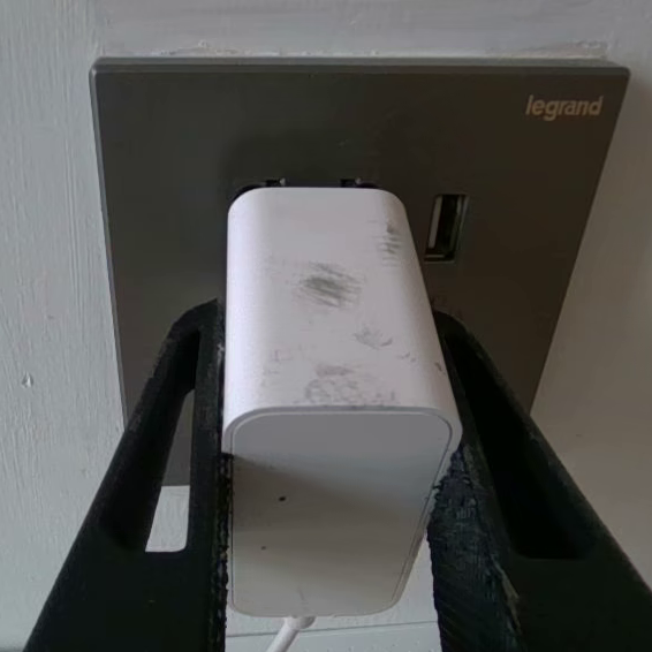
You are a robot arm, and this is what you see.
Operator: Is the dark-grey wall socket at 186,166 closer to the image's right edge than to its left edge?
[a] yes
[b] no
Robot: b
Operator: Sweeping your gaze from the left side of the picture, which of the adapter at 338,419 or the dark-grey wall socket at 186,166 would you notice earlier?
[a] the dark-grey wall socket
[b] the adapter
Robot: a
